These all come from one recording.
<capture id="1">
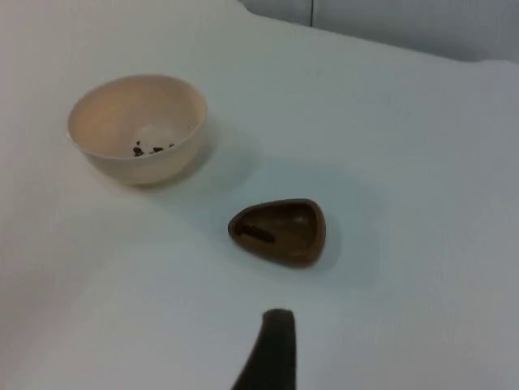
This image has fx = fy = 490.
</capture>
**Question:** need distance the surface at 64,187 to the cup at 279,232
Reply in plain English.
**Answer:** The cup at 279,232 lies at a distance from the surface at 64,187 of about 248 millimetres.

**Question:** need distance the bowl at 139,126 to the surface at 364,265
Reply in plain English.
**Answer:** The straight-line distance between the bowl at 139,126 and the surface at 364,265 is 313 millimetres.

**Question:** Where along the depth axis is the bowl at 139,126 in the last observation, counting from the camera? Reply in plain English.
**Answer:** The bowl at 139,126 in the last observation appears at a camera distance of 594 millimetres.

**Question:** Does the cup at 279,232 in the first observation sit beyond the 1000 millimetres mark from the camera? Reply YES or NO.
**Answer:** NO

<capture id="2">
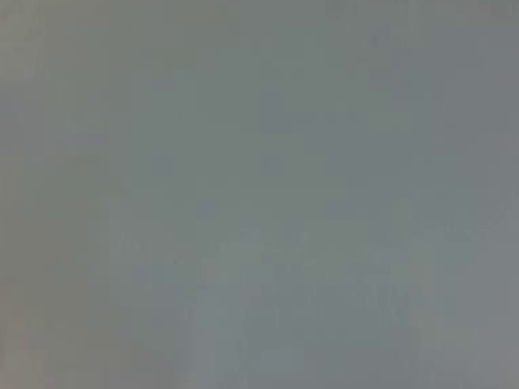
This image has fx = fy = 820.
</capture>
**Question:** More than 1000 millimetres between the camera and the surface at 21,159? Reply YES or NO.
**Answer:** NO

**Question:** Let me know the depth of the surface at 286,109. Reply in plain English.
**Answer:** The camera sees the surface at 286,109 at a depth of 586 millimetres.

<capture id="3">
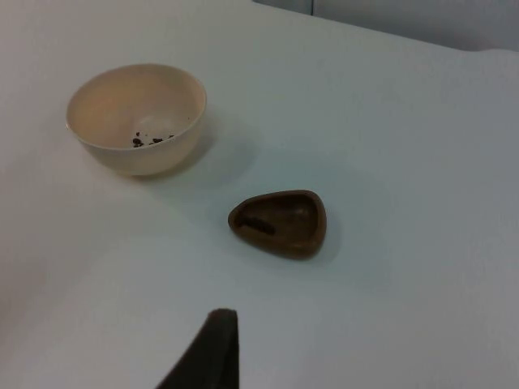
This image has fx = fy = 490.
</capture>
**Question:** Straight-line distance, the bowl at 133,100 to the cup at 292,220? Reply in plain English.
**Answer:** The estimated distance from the cup at 292,220 to the bowl at 133,100 is 243 millimetres.

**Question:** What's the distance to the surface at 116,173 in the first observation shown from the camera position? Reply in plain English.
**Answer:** From the lens, the surface at 116,173 in the first observation shown is about 506 millimetres away.

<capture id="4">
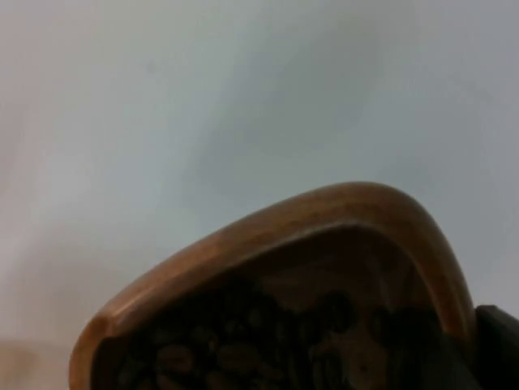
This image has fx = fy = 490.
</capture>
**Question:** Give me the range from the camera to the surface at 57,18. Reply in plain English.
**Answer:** The distance from the camera to the surface at 57,18 comes out to 356 millimetres.

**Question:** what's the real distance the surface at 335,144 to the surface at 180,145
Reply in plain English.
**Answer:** The surface at 335,144 and the surface at 180,145 sit about 109 millimetres from each other.

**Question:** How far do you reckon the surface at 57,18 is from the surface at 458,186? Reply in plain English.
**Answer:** The distance separating the surface at 57,18 and the surface at 458,186 is roughly 307 millimetres.

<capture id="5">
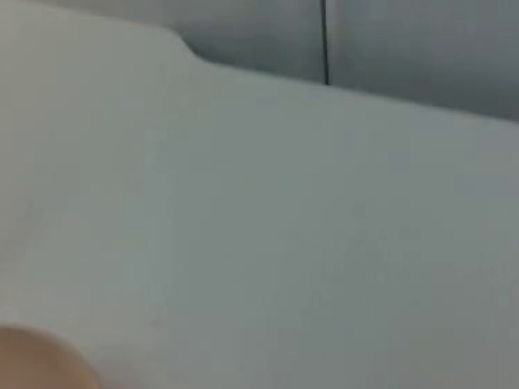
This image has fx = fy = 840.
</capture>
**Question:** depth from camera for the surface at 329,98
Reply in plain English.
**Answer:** Looking through the camera, the surface at 329,98 is about 634 millimetres away.

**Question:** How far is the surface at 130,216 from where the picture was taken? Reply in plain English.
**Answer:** Along the camera's viewing axis, the surface at 130,216 is 570 millimetres out.

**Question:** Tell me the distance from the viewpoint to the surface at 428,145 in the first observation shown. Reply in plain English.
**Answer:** Measured from the camera, the surface at 428,145 in the first observation shown is 584 millimetres away.

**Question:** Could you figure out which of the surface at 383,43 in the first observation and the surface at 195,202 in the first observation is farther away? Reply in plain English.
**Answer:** Between the surface at 383,43 in the first observation and the surface at 195,202 in the first observation, the more distant from the lens is the surface at 383,43 in the first observation.

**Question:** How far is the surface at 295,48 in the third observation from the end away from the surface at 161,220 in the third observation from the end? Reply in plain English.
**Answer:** The distance of the surface at 295,48 in the third observation from the end from the surface at 161,220 in the third observation from the end is about 350 millimetres.

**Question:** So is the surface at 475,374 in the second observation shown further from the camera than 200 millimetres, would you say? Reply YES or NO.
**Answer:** YES

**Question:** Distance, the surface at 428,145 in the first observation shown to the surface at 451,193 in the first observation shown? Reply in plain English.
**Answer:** The actual distance between the surface at 428,145 in the first observation shown and the surface at 451,193 in the first observation shown is close to 80 millimetres.

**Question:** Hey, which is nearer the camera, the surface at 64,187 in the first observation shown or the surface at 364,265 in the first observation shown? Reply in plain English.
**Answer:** Depth-wise, of the surface at 64,187 in the first observation shown and the surface at 364,265 in the first observation shown, the nearer is the surface at 364,265 in the first observation shown.

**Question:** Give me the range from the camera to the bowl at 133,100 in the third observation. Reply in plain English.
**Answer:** The depth of the bowl at 133,100 in the third observation is 582 millimetres.

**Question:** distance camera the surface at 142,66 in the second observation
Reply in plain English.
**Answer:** The surface at 142,66 in the second observation appears at a camera distance of 619 millimetres.

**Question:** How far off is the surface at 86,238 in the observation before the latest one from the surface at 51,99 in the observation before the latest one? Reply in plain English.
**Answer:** The actual distance between the surface at 51,99 in the observation before the latest one and the surface at 86,238 in the observation before the latest one is close to 102 millimetres.

